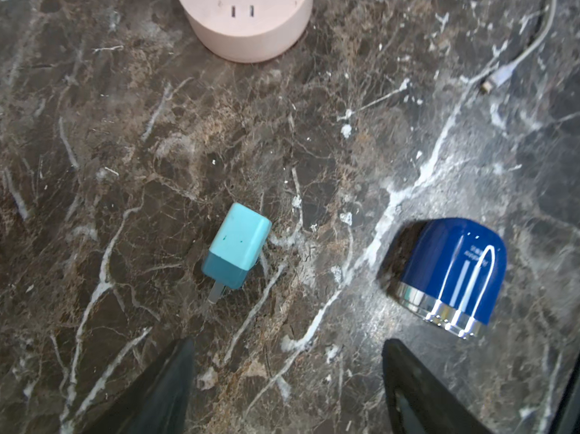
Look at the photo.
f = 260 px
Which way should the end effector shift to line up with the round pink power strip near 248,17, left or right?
left
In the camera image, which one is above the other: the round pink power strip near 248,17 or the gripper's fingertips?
the round pink power strip near 248,17
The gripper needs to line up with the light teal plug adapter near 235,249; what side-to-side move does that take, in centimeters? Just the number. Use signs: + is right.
-3
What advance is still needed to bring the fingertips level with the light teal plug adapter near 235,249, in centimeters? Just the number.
6
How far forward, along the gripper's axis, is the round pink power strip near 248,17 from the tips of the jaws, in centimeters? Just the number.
15
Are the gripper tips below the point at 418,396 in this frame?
no
